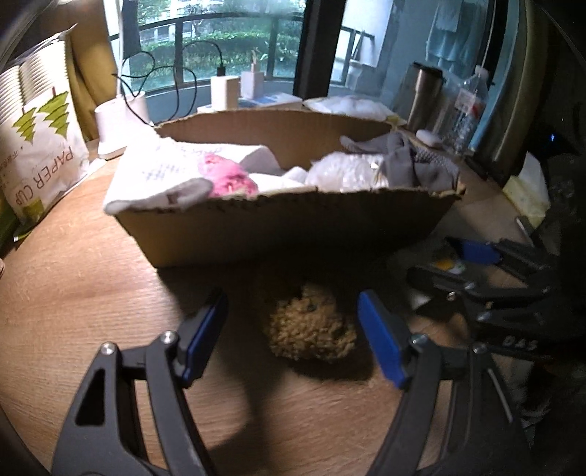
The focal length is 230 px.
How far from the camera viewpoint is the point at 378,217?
0.14 meters

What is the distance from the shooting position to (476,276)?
0.17 m

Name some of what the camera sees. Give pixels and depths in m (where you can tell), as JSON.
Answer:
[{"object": "paper cup bag", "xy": [40, 147]}, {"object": "cardboard box", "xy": [286, 227], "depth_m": 0.132}, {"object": "pink plush", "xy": [227, 179], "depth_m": 0.144}, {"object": "water bottle", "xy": [465, 110]}, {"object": "white cloth", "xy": [165, 176], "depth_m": 0.117}, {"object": "steel tumbler", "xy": [425, 95], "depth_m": 0.347}]

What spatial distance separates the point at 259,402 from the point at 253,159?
0.19 meters

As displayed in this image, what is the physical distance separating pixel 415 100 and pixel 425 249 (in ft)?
1.33

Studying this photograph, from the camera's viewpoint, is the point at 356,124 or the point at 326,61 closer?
the point at 356,124

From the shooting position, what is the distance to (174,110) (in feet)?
1.11

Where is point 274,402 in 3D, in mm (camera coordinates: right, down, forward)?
(-9, 95, 103)

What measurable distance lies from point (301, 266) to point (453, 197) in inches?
5.39

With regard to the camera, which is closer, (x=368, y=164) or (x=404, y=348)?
(x=404, y=348)

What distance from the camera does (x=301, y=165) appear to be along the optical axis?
0.783 ft

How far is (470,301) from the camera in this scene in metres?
0.09

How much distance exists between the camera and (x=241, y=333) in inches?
5.07

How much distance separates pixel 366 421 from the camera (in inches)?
3.79

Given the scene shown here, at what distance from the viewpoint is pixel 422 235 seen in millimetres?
189

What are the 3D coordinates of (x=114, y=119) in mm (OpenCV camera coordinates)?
(-269, -178, 228)

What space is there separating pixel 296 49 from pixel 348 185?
0.53 meters

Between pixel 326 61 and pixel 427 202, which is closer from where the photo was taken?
pixel 427 202
